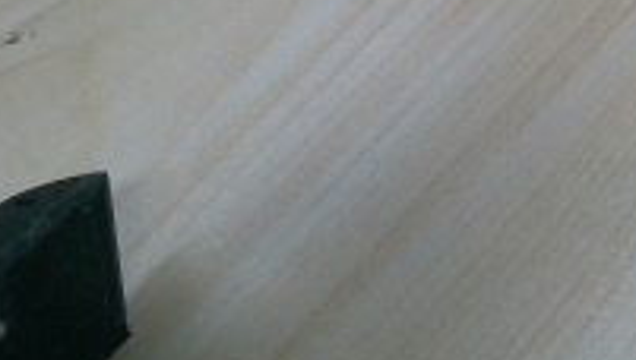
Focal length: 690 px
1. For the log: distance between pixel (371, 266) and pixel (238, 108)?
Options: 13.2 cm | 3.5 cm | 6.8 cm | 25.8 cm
3.5 cm
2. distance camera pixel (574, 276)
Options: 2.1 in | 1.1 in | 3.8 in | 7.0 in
3.8 in
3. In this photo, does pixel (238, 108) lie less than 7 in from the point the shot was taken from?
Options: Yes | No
Yes
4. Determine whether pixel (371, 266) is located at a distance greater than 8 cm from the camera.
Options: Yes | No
Yes
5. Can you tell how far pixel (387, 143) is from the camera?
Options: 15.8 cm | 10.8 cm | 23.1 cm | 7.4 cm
10.8 cm
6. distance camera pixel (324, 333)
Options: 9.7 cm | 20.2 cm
9.7 cm
